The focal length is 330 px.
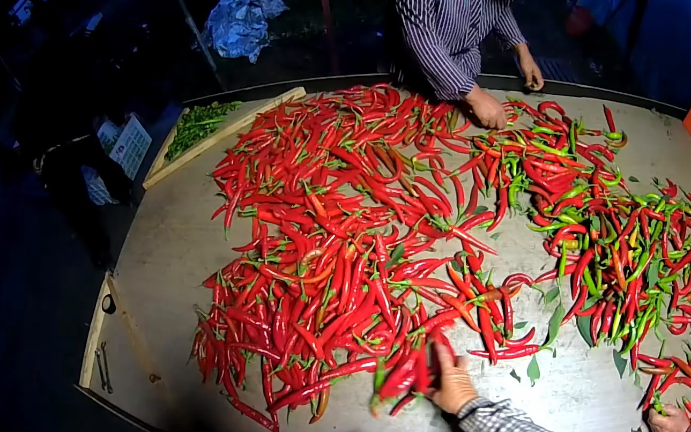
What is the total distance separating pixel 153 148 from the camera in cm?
217.4

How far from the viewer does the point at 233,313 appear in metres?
0.675

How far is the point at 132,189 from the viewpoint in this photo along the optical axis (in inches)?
76.49

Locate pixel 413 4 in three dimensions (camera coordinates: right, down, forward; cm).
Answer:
(14.6, -49.5, 64.1)

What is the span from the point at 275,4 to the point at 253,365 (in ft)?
13.674

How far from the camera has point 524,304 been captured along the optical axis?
0.614 m

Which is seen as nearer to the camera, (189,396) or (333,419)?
(333,419)

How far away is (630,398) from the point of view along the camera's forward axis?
1.380 feet

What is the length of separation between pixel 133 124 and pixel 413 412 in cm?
246.8

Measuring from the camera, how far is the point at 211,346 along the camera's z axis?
687 millimetres

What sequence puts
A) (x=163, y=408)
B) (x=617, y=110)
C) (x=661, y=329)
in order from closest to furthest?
(x=661, y=329), (x=163, y=408), (x=617, y=110)

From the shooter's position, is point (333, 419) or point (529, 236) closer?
point (333, 419)

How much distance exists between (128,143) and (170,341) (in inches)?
75.06

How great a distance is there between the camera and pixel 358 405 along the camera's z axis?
22.75 inches

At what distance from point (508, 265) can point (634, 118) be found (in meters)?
0.797

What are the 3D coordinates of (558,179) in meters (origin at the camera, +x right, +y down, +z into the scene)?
(0.536, -0.100, 0.706)

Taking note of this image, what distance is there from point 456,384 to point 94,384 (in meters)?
1.012

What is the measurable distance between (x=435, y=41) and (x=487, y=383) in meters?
0.790

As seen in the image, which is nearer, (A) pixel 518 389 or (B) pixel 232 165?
(A) pixel 518 389

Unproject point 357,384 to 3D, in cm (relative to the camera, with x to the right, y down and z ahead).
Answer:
(1.9, 33.6, 59.7)

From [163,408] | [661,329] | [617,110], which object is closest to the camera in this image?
[661,329]

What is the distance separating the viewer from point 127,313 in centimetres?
77.6

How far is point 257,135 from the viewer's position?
3.264 feet
